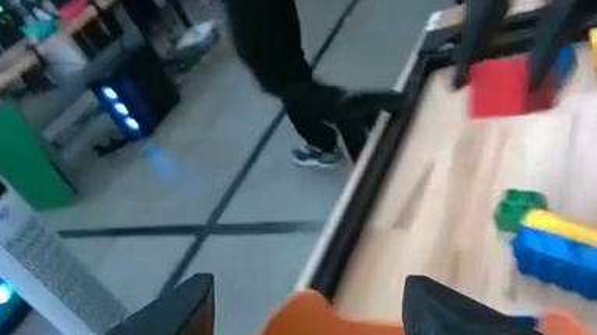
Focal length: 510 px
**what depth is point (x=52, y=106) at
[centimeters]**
310.5 cm or so.

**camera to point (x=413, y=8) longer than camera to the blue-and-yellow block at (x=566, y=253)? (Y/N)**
Y

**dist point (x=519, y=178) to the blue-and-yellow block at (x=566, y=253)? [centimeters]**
Approximately 13.2 cm.

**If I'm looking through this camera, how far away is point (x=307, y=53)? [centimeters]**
It's roughly 339.7 cm from the lens.

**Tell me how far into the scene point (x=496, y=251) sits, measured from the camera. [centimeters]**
Maybe 42.1 cm.

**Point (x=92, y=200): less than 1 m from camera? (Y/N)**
N

